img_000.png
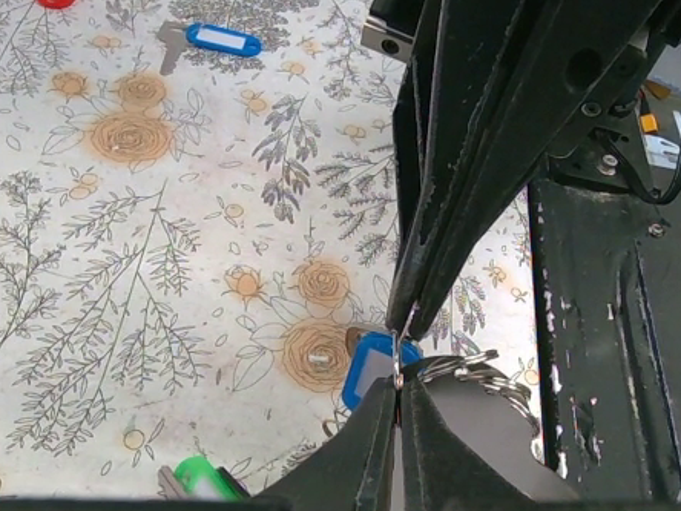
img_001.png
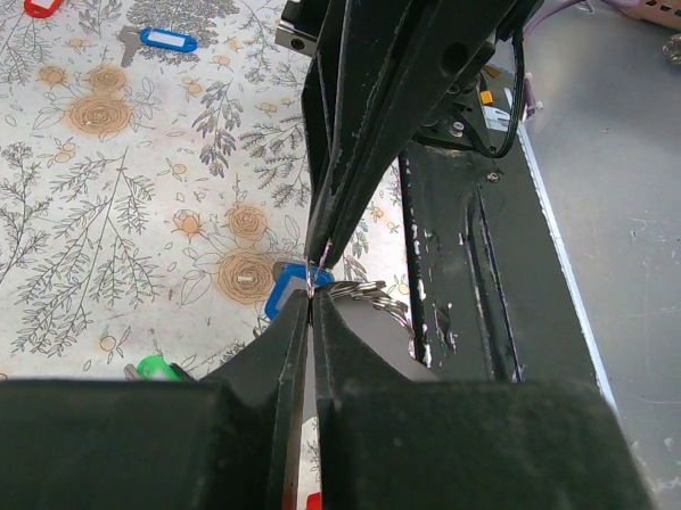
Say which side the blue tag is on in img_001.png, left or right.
left
